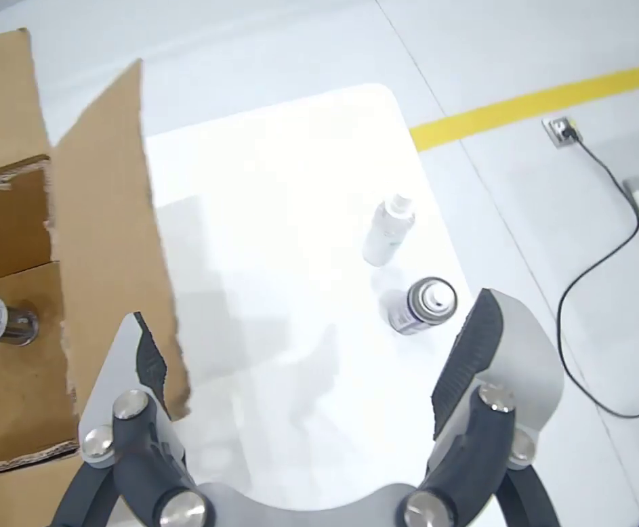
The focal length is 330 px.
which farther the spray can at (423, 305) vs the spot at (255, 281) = The spot at (255, 281).
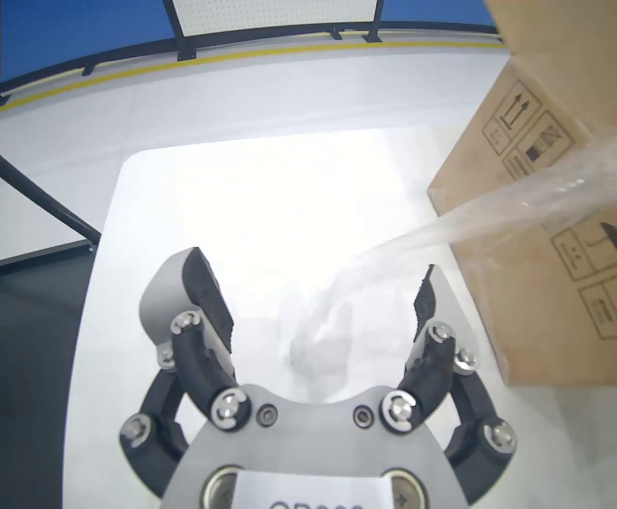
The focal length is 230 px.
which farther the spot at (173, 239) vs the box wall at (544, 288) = The spot at (173, 239).
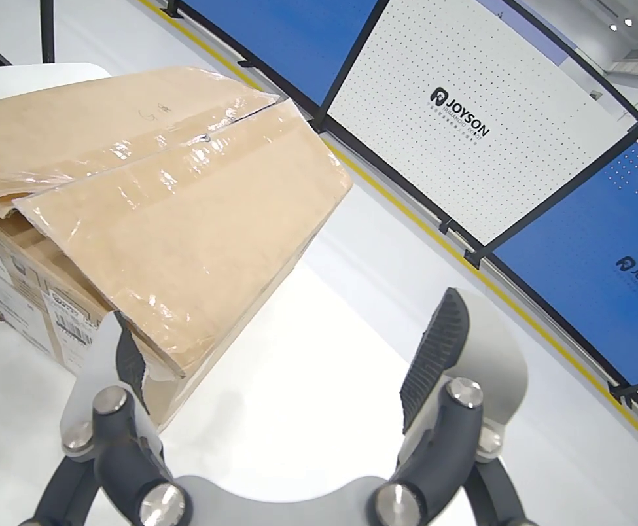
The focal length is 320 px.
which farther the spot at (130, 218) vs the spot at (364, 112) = The spot at (364, 112).
